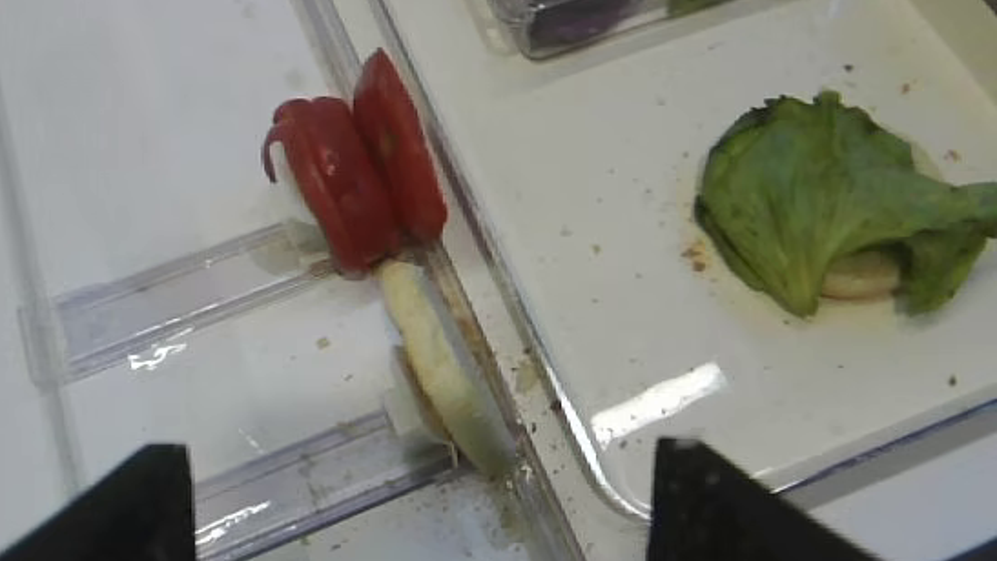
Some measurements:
offset from gripper axis to the tomato slice seen at (387, 121) - 0.010 m left, then 0.005 m up
the tomato slice seen at (387, 121) offset from fingertips along pointing direction - 0.258 m
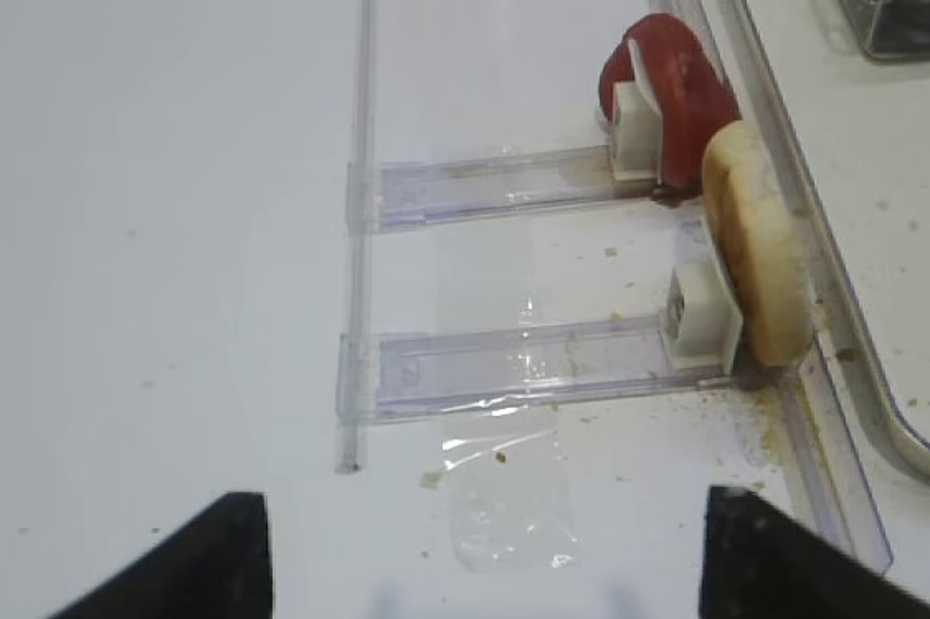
offset from gripper axis to the tomato slice seen at (697, 103) - 0.089 m right, then 0.046 m up
the tomato slice seen at (697, 103) offset from fingertips along pointing direction - 0.240 m
